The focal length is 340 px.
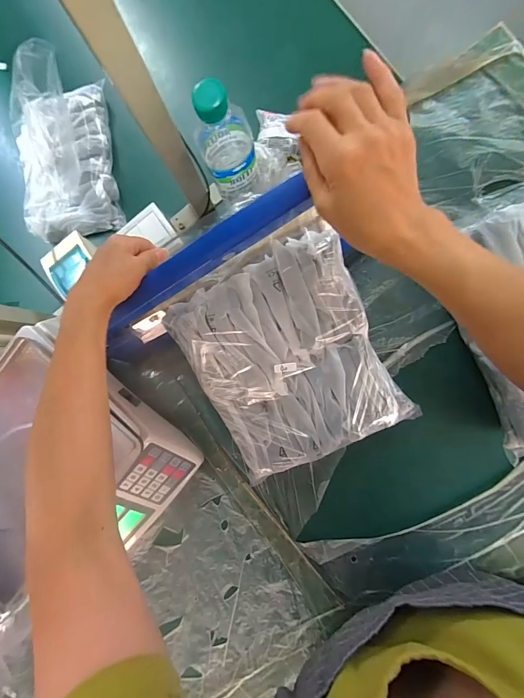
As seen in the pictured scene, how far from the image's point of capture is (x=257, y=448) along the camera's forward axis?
0.422 meters

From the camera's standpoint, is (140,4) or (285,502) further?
(140,4)

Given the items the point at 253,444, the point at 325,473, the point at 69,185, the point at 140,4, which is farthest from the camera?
the point at 140,4

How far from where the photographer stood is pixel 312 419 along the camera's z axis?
409 mm

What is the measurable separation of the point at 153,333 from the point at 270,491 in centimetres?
26.8

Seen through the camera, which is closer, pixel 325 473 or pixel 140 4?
pixel 325 473

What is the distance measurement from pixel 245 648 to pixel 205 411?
0.339 meters

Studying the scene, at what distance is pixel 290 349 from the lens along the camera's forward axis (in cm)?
39.4

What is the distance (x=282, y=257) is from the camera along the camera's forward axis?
361 millimetres

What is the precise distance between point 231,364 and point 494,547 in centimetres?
40.6

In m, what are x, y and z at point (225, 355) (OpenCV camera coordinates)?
(-0.043, 0.009, 0.381)

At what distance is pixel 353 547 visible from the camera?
45.8cm

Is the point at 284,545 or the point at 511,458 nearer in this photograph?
the point at 511,458

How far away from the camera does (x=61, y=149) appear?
507 mm

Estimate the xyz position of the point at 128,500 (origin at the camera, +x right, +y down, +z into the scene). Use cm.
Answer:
(-17.2, 19.3, 41.5)

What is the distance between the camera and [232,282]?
1.194ft

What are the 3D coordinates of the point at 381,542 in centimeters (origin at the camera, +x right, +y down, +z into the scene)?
(15.5, 25.9, 46.1)

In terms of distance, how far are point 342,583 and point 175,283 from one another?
0.442 meters

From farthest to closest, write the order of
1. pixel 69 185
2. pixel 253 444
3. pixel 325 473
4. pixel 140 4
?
pixel 140 4
pixel 69 185
pixel 325 473
pixel 253 444

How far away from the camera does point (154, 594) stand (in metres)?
0.476

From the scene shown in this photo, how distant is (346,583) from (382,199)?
18.30 inches

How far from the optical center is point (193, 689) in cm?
46.9

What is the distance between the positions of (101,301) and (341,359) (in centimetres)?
26.3
